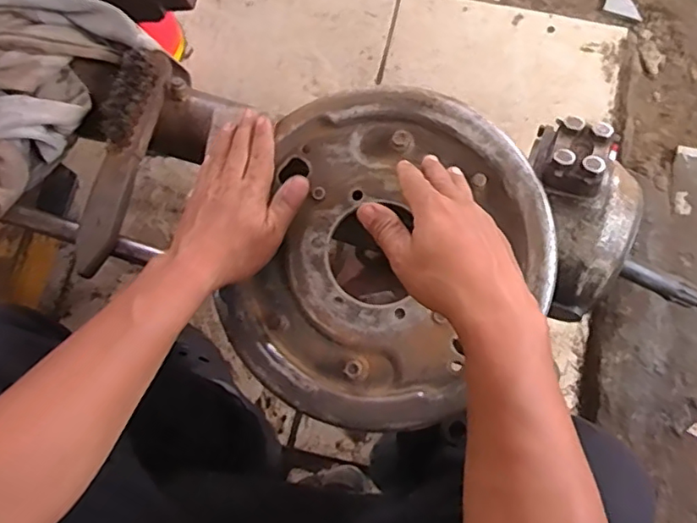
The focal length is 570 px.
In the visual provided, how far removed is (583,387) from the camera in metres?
0.815

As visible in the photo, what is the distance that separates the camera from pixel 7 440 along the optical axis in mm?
353

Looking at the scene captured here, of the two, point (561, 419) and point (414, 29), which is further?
point (414, 29)

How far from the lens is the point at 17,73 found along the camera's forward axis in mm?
544

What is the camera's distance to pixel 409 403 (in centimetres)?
48.3

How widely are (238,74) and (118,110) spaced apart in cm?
47.0

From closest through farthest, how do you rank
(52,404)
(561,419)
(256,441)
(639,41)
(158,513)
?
(561,419)
(52,404)
(158,513)
(256,441)
(639,41)

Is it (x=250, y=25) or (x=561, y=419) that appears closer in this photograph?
(x=561, y=419)

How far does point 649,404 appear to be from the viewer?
0.780 metres

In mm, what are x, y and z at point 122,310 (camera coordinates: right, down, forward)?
(-161, 35, 414)

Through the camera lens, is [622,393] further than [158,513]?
Yes

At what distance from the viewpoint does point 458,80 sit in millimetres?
947

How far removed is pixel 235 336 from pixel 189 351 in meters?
0.307

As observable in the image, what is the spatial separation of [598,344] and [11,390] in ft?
2.401

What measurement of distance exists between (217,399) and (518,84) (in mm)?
680

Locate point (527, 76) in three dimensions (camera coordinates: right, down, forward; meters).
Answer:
(0.299, -0.308, 0.937)

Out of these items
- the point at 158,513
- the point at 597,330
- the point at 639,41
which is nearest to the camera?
the point at 158,513

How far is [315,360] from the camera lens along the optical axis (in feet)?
1.656

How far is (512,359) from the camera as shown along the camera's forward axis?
328 mm

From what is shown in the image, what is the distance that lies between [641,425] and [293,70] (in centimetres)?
77.0

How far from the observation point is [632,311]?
2.686 ft

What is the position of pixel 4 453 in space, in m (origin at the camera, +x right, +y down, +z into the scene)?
(-0.204, 0.114, 0.349)

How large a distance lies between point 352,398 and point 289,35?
713 millimetres
